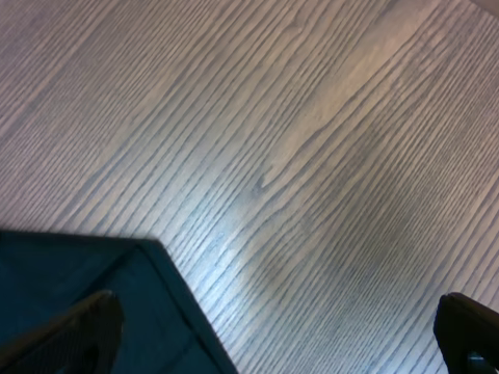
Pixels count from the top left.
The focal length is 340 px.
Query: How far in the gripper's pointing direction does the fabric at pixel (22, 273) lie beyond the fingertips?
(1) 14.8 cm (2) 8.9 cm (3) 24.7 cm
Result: 1
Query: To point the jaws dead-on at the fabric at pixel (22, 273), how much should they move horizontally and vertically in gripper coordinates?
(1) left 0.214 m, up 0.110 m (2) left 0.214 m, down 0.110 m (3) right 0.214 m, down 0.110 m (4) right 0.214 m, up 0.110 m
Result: 2
